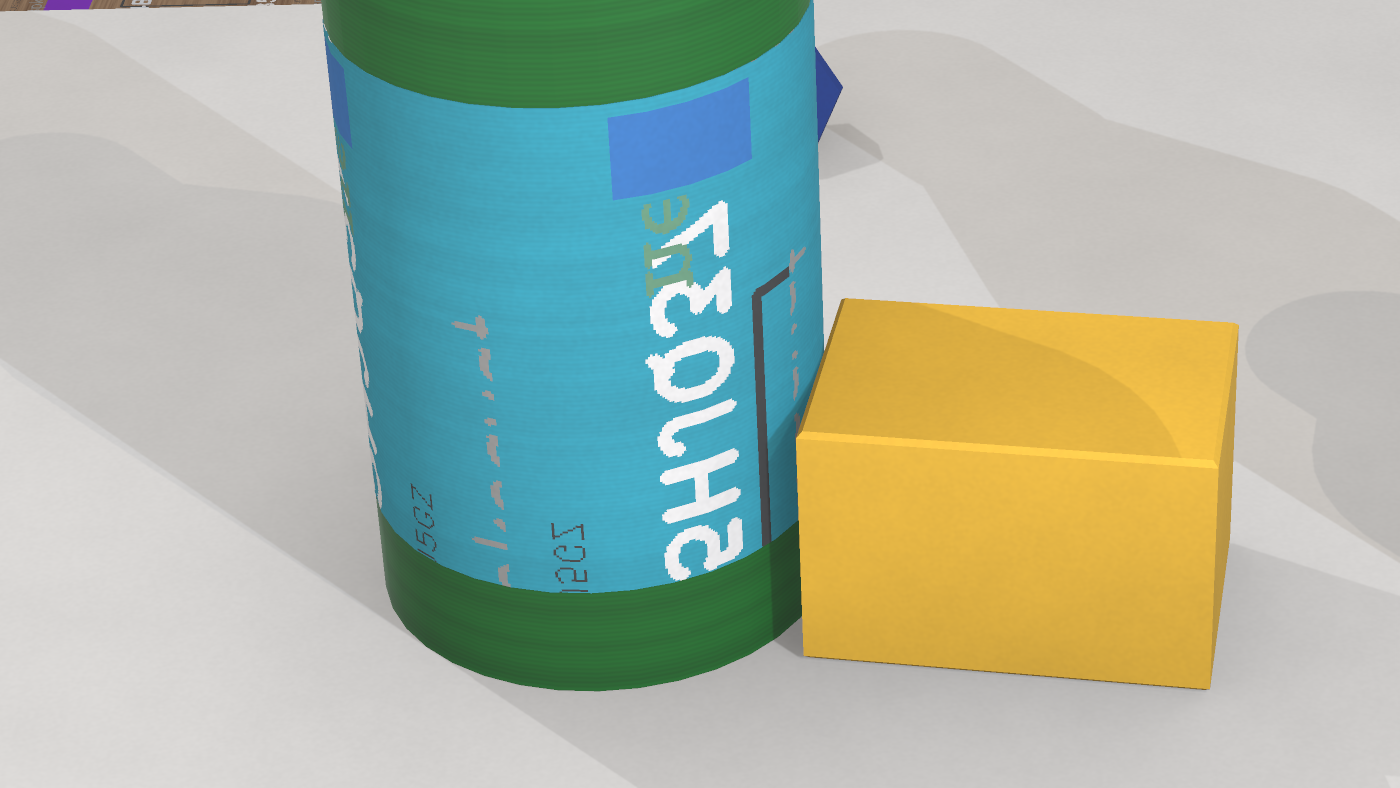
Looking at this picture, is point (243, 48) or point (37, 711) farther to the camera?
point (243, 48)

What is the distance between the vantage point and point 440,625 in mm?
450

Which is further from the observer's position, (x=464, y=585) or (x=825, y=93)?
(x=825, y=93)

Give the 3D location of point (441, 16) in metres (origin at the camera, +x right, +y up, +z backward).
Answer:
(-0.029, 0.042, -0.399)

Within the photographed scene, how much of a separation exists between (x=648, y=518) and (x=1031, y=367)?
0.051m

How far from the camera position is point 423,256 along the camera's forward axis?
0.419 metres

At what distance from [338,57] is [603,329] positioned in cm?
4.4

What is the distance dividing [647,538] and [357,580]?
52 millimetres

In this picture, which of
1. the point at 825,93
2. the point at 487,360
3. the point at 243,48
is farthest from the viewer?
the point at 243,48

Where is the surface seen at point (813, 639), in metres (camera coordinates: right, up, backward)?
(0.014, -0.031, -0.446)

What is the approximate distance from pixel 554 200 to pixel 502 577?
0.179ft

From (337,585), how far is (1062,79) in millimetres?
173

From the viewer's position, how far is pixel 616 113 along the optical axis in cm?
40.3

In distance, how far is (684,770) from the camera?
43.1 centimetres

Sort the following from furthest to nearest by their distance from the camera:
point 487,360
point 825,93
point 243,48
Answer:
1. point 243,48
2. point 825,93
3. point 487,360

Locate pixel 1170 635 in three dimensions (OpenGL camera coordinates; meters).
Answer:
(0.057, -0.029, -0.435)

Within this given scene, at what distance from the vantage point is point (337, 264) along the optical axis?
539mm

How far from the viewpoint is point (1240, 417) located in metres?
0.492

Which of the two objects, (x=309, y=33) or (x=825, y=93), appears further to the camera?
(x=309, y=33)

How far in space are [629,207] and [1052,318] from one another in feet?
0.223

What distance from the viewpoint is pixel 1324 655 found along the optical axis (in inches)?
17.50

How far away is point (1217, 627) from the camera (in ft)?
1.467

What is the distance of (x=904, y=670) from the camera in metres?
0.446
